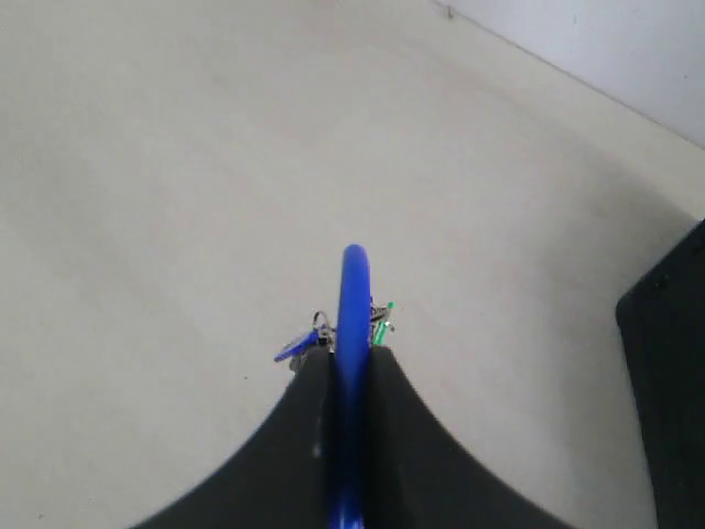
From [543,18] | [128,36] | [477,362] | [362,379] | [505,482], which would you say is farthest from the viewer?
[128,36]

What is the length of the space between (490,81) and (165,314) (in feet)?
1.112

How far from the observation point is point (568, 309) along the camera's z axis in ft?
1.258

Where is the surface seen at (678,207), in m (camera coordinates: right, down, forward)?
(0.251, -0.026, 0.420)

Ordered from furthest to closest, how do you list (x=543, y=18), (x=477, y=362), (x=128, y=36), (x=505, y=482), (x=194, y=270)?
(x=128, y=36) > (x=543, y=18) > (x=194, y=270) > (x=477, y=362) > (x=505, y=482)

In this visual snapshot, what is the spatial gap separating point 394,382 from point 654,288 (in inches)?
13.04

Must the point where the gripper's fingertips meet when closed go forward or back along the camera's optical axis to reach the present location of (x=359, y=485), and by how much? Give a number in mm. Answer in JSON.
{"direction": "back", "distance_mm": 31}

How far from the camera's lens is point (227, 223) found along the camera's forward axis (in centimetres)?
42.3

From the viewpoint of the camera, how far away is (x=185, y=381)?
36.4 centimetres

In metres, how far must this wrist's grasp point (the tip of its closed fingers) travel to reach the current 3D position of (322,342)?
0.257

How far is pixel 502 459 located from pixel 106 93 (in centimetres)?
44.0

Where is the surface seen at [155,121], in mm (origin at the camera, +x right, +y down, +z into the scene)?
(-169, -104, 475)

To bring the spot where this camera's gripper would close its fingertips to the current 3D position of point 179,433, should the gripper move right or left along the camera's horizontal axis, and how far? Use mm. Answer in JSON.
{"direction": "left", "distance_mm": 109}

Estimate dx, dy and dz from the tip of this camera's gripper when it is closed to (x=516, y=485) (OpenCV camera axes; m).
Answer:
(0.100, 0.115, 0.211)

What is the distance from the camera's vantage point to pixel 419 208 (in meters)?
0.427

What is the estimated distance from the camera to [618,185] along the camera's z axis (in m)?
0.432

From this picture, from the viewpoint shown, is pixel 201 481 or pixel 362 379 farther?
pixel 201 481

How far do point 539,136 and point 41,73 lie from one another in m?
0.451

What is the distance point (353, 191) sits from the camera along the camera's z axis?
0.436 metres

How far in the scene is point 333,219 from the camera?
423mm

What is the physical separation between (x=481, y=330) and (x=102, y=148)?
34.2cm

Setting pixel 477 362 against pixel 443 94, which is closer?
pixel 477 362

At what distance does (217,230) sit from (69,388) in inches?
5.75

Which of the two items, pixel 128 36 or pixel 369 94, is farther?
pixel 128 36

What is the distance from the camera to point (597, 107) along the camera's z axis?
471mm

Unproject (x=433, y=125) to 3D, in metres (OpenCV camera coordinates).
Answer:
(0.071, -0.100, 0.467)

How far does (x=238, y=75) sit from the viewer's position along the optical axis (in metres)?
0.500
